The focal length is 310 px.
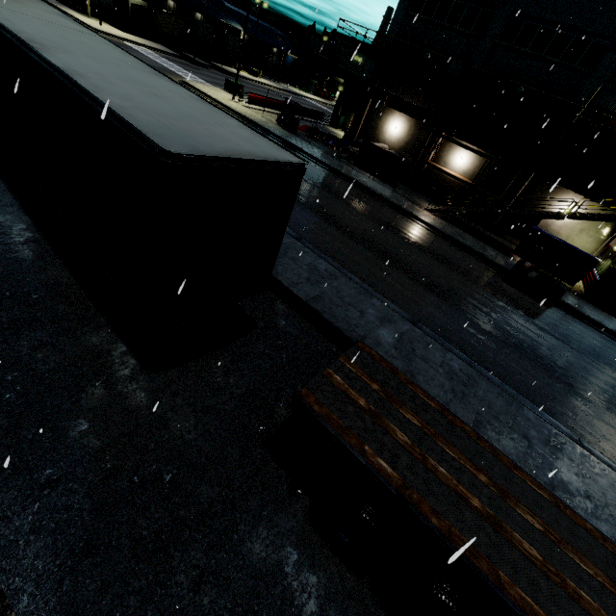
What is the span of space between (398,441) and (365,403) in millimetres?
714

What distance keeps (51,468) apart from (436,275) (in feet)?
45.7

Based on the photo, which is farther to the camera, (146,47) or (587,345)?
(146,47)

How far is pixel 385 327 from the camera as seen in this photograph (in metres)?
8.86

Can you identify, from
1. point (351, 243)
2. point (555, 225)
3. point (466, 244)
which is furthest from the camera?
point (555, 225)

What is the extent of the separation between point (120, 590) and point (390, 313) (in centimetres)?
824

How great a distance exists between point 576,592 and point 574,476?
13.6ft

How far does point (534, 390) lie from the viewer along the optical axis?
9.55m

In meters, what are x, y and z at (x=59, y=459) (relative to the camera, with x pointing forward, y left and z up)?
(4.22, 3.41, -2.08)

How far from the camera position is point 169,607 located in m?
3.54

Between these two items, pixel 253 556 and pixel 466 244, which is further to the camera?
pixel 466 244

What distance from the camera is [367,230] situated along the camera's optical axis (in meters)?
15.3

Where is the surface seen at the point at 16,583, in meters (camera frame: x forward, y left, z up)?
(3.21, 3.03, -2.87)

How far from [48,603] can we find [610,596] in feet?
21.6

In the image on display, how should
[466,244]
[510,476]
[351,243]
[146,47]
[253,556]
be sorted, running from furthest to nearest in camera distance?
[146,47] > [466,244] > [351,243] > [510,476] > [253,556]

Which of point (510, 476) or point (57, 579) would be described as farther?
point (510, 476)

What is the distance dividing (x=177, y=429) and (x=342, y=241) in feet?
33.1

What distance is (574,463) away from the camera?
23.8ft

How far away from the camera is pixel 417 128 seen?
92.3ft

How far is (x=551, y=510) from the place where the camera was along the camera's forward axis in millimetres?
4602

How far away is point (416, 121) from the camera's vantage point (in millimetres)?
28016

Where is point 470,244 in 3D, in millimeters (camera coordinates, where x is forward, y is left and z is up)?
(18828, -9914, 3854)

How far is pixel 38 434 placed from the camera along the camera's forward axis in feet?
14.3
